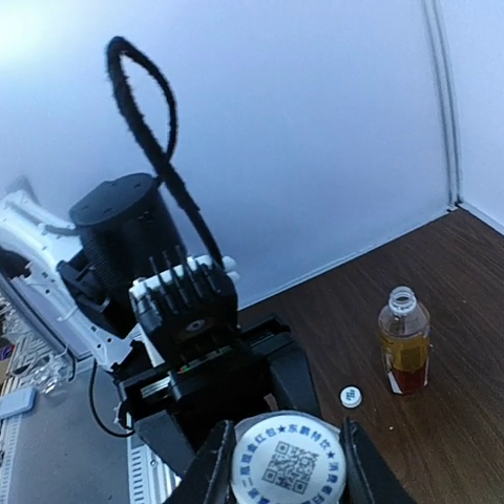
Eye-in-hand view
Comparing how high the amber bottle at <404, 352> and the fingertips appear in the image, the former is higher.
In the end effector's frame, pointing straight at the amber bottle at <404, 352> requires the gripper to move down.
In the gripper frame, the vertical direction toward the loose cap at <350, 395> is down.
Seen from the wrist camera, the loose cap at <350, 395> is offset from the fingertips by 99 millimetres to the right.
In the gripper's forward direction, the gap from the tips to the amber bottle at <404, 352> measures 258 millimetres.
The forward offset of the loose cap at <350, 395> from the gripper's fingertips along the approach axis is 301 millimetres.
